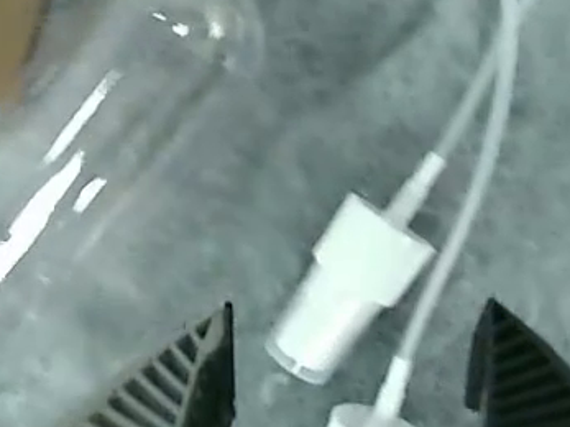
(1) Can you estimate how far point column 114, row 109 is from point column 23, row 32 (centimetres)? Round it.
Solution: 3 centimeters
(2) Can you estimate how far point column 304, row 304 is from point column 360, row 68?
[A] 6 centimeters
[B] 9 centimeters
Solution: [A] 6 centimeters
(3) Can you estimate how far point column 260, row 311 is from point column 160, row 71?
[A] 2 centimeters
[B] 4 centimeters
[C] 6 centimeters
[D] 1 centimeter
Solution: [C] 6 centimeters
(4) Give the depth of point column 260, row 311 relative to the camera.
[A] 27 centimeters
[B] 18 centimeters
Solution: [B] 18 centimeters
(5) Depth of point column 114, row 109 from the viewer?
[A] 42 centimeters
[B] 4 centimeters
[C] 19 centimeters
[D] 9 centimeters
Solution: [C] 19 centimeters
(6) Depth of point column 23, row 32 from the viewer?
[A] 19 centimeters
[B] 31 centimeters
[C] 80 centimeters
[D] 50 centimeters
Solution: [A] 19 centimeters
